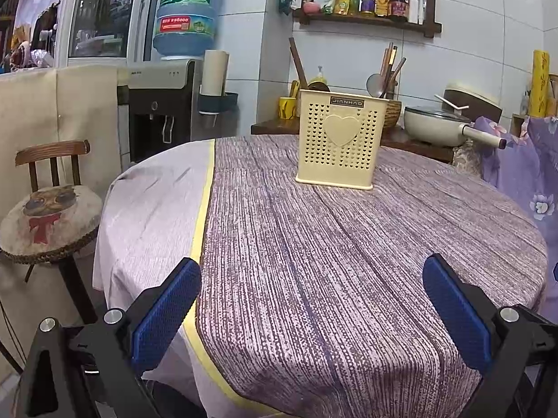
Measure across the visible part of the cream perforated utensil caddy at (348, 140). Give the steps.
True span ≈ 13.1 cm
Edge pixels: (299, 135), (379, 144)
Span in the image = sqrt((379 - 299)^2 + (144 - 135)^2) = 81 px
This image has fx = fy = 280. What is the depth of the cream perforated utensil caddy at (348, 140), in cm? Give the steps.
Depth = focal length * true span / span in the image = 280 * 13.1 / 81 = 45.3 cm
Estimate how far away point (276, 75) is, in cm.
125.7
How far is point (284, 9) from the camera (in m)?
1.08
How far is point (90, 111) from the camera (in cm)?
74.3
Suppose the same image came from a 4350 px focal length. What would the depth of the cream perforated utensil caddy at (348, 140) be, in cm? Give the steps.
Depth = focal length * true span / span in the image = 4350 * 13.1 / 81 = 703.5 cm
